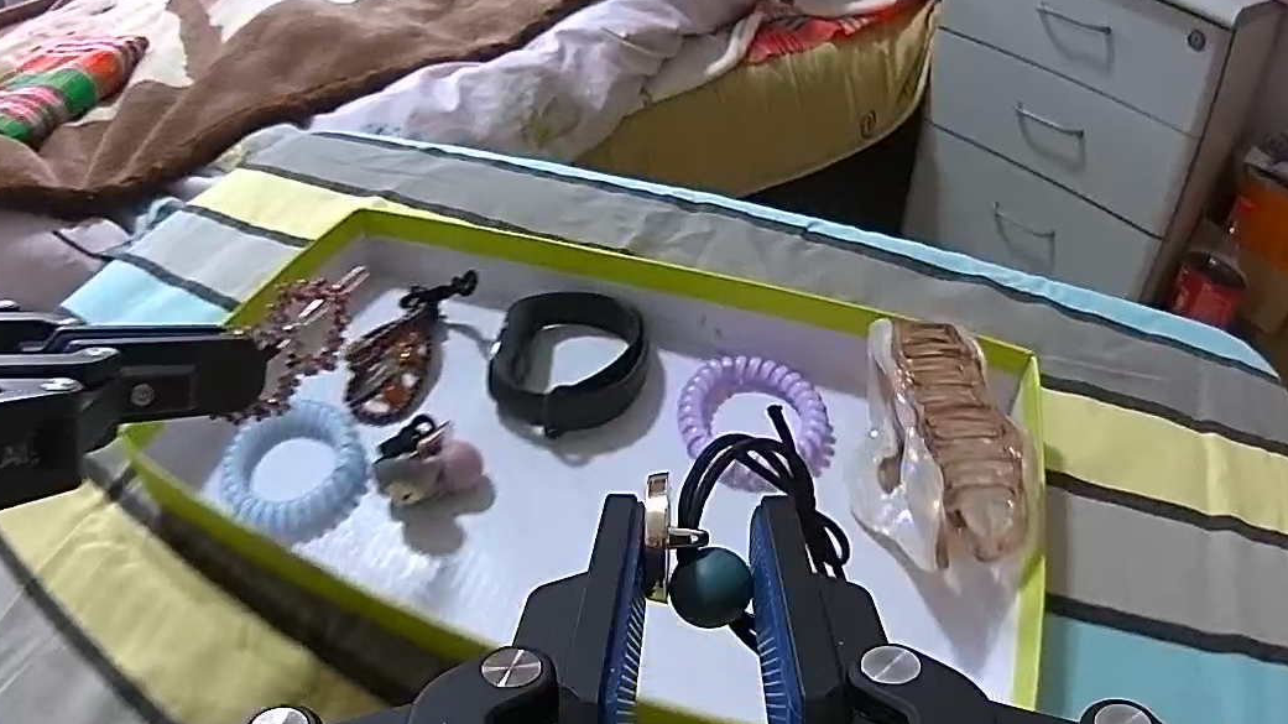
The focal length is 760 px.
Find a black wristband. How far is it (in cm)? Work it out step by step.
Location: (583, 406)
Edges: (489, 365), (646, 365)
Size in pixels = 646 - 489 = 157 px
True size ~ 5.3 cm
Distance from the camera = focal length * true size / size in pixels = 760 * 5.3 / 157 = 25.7 cm
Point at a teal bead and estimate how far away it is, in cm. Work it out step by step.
Location: (713, 584)
Edges: (688, 556), (734, 618)
Size in pixels = sqrt((734 - 688)**2 + (618 - 556)**2) = 77 px
True size ~ 1.2 cm
Distance from the camera = focal length * true size / size in pixels = 760 * 1.2 / 77 = 11.8 cm
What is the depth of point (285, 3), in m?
0.76
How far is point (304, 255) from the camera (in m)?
0.28
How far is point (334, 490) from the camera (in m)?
0.22
